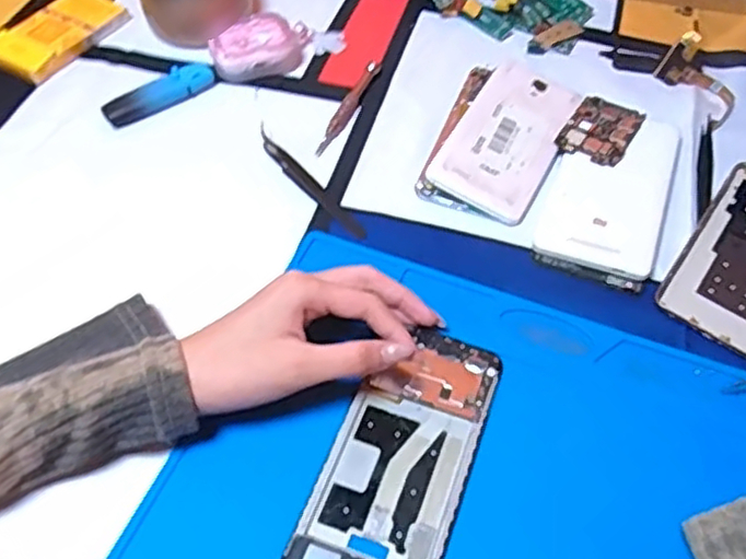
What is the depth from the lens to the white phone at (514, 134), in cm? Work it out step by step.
Edge pixels: (537, 75), (469, 205)
True size parallel to the image plane ≈ 10.6 cm
Apparent size = √((537 - 469)² + (205 - 75)²) = 147 px
Focal length ≈ 730 px
Distance = focal length × true size / apparent size = 730 × 10.6 / 147 = 52.6 cm
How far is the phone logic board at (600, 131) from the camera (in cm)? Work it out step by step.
Edge pixels: (555, 142), (645, 116)
True size parallel to the image plane ≈ 6.9 cm
Apparent size = √((645 - 555)² + (142 - 116)²) = 94 px
Distance = focal length × true size / apparent size = 730 × 6.9 / 94 = 53.6 cm
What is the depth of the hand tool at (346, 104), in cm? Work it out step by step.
Edge pixels: (376, 62), (318, 155)
True size parallel to the image plane ≈ 8.3 cm
Apparent size = √((376 - 318)² + (155 - 62)²) = 110 px
Distance = focal length × true size / apparent size = 730 × 8.3 / 110 = 55.1 cm
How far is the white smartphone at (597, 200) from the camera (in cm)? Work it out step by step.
Edge pixels: (648, 118), (605, 273)
True size parallel to the image plane ≈ 11.1 cm
Apparent size = √((648 - 605)² + (273 - 118)²) = 161 px
Distance = focal length × true size / apparent size = 730 × 11.1 / 161 = 50.3 cm
